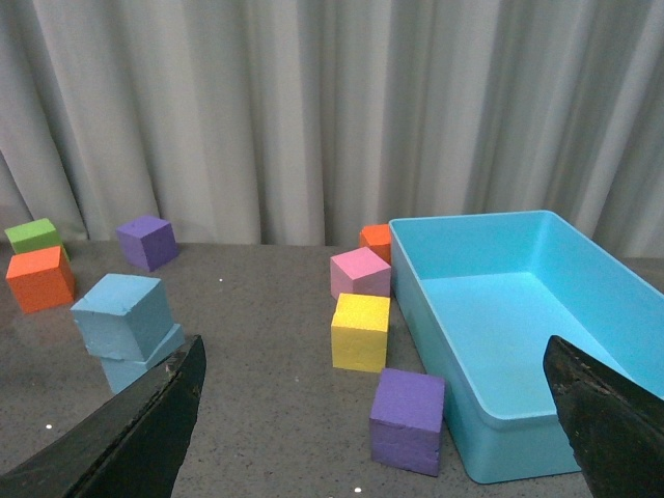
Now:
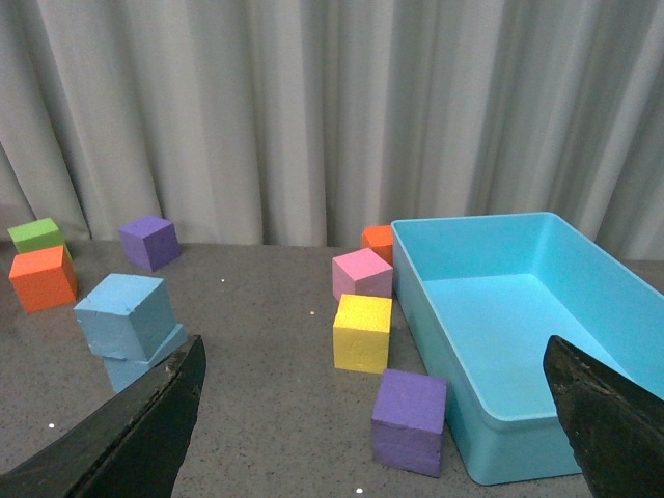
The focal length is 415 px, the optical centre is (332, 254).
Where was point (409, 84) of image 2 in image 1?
[406, 83]
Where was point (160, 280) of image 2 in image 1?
[157, 280]
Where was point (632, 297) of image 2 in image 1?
[630, 294]
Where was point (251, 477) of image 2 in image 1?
[249, 477]
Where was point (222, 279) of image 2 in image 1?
[220, 279]
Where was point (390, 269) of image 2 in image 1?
[388, 268]
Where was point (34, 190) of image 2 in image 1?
[31, 190]
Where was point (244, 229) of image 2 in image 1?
[242, 229]
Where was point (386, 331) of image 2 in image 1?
[384, 330]
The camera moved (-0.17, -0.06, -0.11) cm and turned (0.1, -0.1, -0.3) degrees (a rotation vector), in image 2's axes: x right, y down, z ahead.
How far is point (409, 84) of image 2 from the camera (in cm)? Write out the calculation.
In image 1: (406, 83)
Lens distortion: small
With the camera's turn undone = (406, 83) rotated by (-0.1, 0.1, 0.3) degrees = (408, 84)
Parallax in x = 408 - 409 = -1 px, too small to triangulate
Estimated depth ≈ 61.7 cm
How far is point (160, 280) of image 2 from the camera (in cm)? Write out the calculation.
In image 1: (157, 280)
Lens distortion: small
With the camera's turn undone = (157, 280) rotated by (-0.1, 0.1, 0.3) degrees = (158, 280)
Parallax in x = 158 - 160 = -2 px, too small to triangulate
Estimated depth ≈ 40.9 cm
